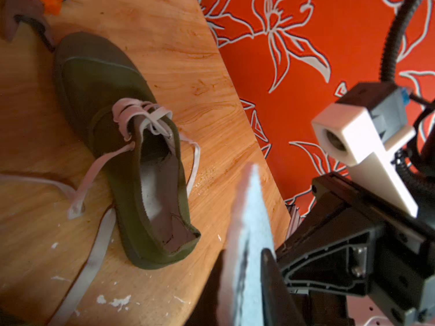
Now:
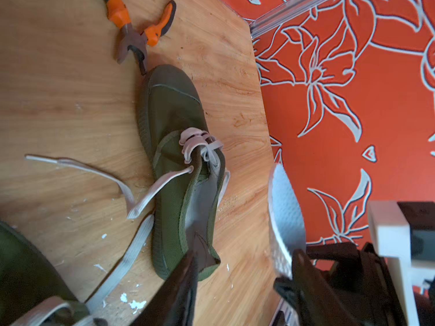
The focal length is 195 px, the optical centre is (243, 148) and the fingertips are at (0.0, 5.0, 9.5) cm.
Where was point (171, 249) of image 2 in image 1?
[137, 236]
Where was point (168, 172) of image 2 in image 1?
[102, 155]
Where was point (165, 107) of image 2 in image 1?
[87, 82]
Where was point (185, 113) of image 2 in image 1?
[116, 85]
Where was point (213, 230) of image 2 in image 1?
[189, 205]
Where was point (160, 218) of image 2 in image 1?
[118, 208]
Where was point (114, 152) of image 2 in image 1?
[39, 151]
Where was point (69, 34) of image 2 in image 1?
out of view
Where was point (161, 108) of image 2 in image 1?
[82, 85]
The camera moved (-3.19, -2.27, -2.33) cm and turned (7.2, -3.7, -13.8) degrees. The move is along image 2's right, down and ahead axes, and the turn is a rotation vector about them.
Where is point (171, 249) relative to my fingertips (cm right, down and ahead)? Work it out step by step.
Same point in image 1: (137, 236)
Lens distortion: small
Without the rotation = (137, 236) rotated by (-7.2, 3.7, 13.8) degrees = (126, 235)
Disparity in x = 126 - 171 = -45 px
Pixels from centre = 126 - 243 = -117 px
Depth = (focal length × move right - pixels from centre × move ahead) / disparity = (195 × (-3.19) - (-117) × (-2.33)) / (-45) = (-622.05 - 272.61) / (-45) = -894.66 / (-45) = 19.9 cm
Right of the camera ≈ -7.4 cm
Down from the camera ≈ 9.7 cm
Offset = (right, down, depth) - fingertips = (-7.4, 9.7, 19.9) - (0.0, 5.0, 9.5) = (-7.4, 4.7, 10.4) cm
If I closed now, would that point be between the fingertips? no
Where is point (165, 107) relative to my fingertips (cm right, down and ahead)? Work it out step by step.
Same point in image 1: (87, 82)
Lens distortion: small
Without the rotation = (87, 82) rotated by (-7.2, 3.7, 13.8) degrees = (128, 80)
Disparity in x = 128 - 165 = -37 px
Pixels from centre = 128 - 243 = -115 px
Depth = (focal length × move right - pixels from centre × move ahead) / disparity = (195 × (-3.19) - (-115) × (-2.33)) / (-37) = (-622.05 - 267.95) / (-37) = -890 / (-37) = 24.1 cm
Right of the camera ≈ -9.7 cm
Down from the camera ≈ -4.8 cm
Offset = (right, down, depth) - fingertips = (-9.7, -4.8, 24.1) - (0.0, 5.0, 9.5) = (-9.7, -9.8, 14.6) cm
If I closed now, would that point be between the fingertips? no
